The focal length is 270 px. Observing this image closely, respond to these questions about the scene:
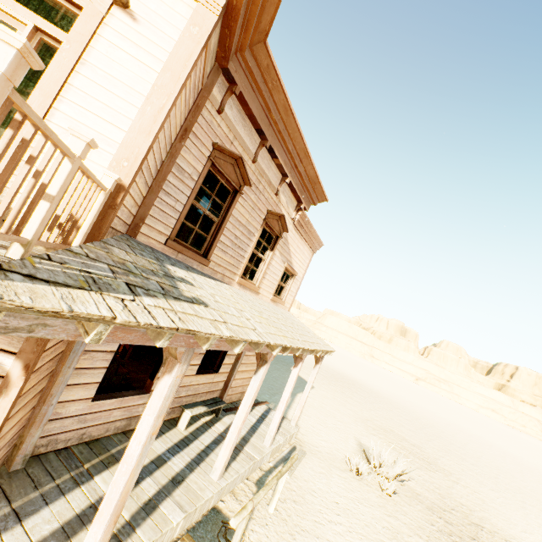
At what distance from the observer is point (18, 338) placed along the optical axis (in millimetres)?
2836

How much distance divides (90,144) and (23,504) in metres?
4.38

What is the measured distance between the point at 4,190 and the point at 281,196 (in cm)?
590

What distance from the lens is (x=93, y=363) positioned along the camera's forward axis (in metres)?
4.39

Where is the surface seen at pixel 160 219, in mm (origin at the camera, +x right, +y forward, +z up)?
(-1877, 4602, 870)

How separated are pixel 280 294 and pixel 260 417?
13.8 ft

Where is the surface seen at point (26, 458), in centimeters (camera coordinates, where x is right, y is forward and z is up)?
(-342, 379, -263)

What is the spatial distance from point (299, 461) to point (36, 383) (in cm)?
730

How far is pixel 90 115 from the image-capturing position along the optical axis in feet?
9.87

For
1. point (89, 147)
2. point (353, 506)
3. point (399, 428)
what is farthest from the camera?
point (399, 428)

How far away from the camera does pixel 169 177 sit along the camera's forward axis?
14.8 feet

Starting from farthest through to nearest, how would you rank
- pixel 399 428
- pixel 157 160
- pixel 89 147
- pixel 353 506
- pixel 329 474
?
pixel 399 428, pixel 329 474, pixel 353 506, pixel 157 160, pixel 89 147

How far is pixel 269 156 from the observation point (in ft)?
21.7

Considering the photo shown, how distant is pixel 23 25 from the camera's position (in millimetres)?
2816

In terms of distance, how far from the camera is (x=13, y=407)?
2.95 metres

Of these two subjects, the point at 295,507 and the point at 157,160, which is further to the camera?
the point at 295,507

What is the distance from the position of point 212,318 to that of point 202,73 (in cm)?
367

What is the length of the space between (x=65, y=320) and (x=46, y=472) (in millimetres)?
3643

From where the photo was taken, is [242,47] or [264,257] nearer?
[242,47]

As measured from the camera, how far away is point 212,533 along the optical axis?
15.0ft

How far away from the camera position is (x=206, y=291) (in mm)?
4438

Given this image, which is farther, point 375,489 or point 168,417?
point 375,489

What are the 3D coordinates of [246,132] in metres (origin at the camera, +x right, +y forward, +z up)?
(-0.52, 5.68, 2.90)
